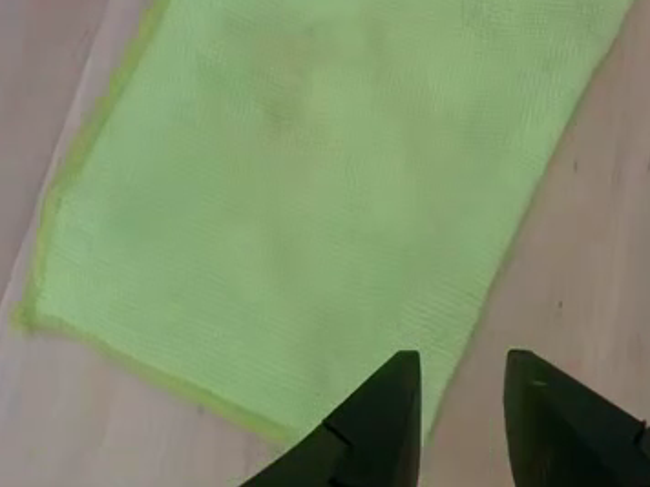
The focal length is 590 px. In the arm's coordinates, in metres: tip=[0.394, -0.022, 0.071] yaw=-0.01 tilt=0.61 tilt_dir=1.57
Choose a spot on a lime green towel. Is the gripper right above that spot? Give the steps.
Lime green towel: pixel (311, 154)
Going straight down, the gripper lands at: (443, 409)
Error right in the picture ≈ -0.044 m
Error up in the picture ≈ 0.085 m
Picture right, in the arm's axes = (cos(yaw), sin(yaw)) = (cos(-0.01), sin(-0.01)) = (1.000, -0.010)
Picture up, in the arm's axes = (-sin(yaw), cos(yaw)) = (0.010, 1.000)
Move = error right · picture right + error up · picture up = -0.044 · (1.000, -0.010) + 0.085 · (0.010, 1.000) = (-0.043, 0.085) m
Target = tip + move = (0.394, -0.022) + (-0.043, 0.085) = (0.351, 0.063) m
Length of the move = √((-0.043)² + 0.085²) = 0.095 m
Lined up (within 0.02 m)? 0.095 ≥ 0.02, so no
